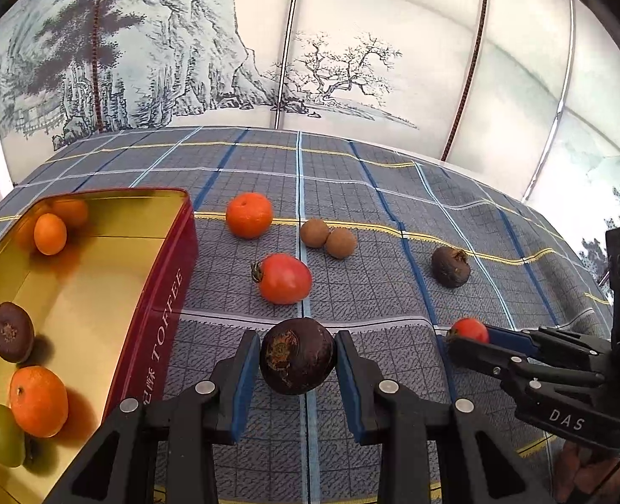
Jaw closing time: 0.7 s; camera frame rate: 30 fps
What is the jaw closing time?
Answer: The jaw closing time is 0.7 s.
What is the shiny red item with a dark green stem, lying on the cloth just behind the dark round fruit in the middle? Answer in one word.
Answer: Tomato
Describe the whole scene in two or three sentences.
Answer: Several fruits are spread out on a grey and blue checked cloth, with more inside a red box with a gold interior on the left. Black gripper jaws reach in from the bottom, and another black gripper comes in from the right. Behind the cloth is a pale backdrop painted with rocks and trees.
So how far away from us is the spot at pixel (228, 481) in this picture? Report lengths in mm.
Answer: About 80 millimetres from the camera.
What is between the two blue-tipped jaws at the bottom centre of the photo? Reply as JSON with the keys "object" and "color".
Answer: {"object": "round fruit", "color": "dark purple"}
